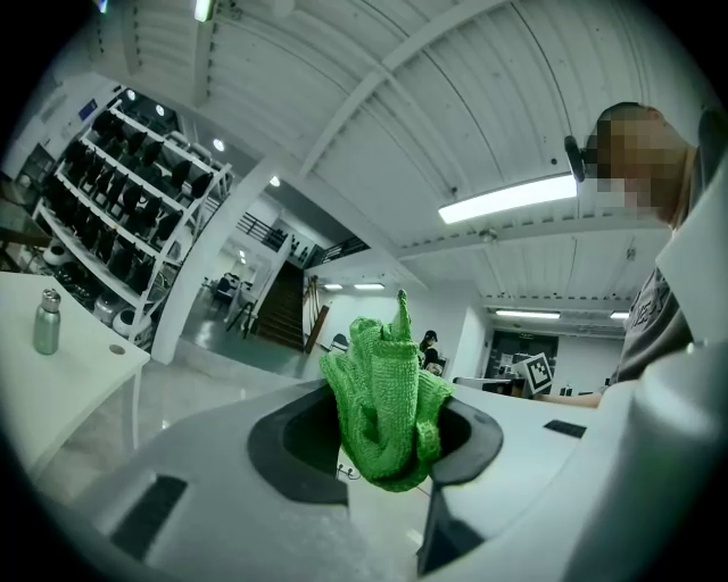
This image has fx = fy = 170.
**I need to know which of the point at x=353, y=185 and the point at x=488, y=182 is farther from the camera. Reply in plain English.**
The point at x=353, y=185 is the more distant one.

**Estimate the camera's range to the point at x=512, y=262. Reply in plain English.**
Approximately 2.22 m.

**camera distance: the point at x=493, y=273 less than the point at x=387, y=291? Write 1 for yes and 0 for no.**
1

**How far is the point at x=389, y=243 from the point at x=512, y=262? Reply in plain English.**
Roughly 2.06 m in a straight line.

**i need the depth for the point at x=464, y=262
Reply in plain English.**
The camera is 2.77 m from the point at x=464, y=262.

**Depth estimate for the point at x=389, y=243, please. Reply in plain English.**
3.02 m from the camera.

